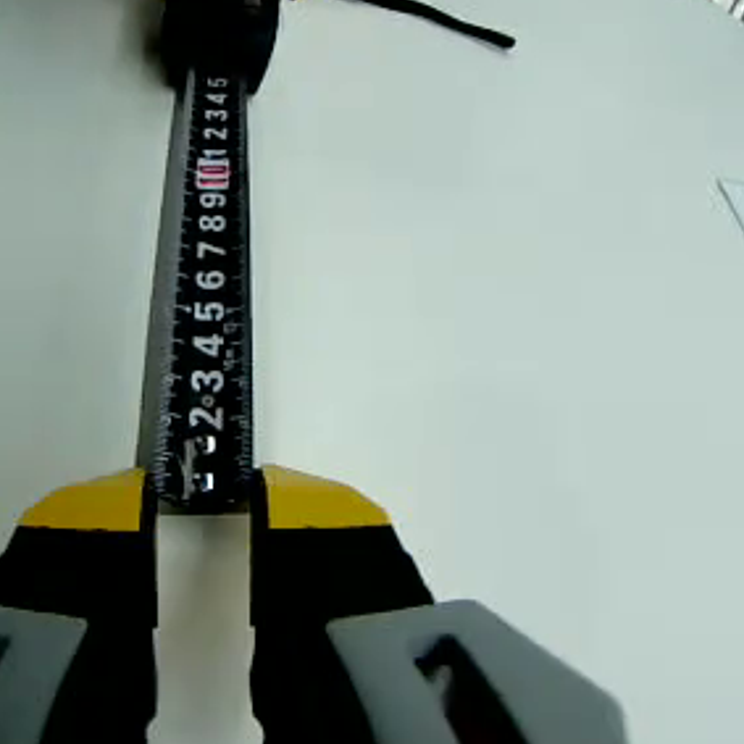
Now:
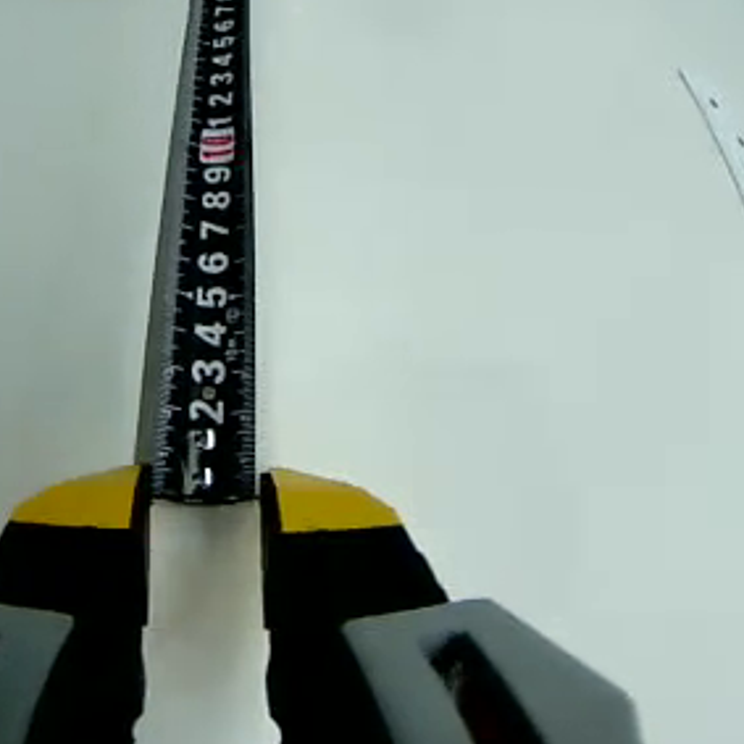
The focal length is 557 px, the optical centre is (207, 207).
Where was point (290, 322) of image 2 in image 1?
hidden
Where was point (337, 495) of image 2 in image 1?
on the gripper
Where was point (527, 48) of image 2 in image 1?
[559, 181]
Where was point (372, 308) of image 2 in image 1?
hidden
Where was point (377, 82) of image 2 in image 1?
[394, 259]
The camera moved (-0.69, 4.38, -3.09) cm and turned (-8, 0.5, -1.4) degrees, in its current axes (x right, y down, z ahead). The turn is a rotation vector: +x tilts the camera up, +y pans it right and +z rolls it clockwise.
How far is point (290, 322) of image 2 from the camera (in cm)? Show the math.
In image 1: hidden, so can't triangulate
Depth ≈ 15.6 cm
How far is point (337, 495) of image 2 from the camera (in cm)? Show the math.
In image 1: it moves with the camera, so can't triangulate
Depth ≈ 9.0 cm
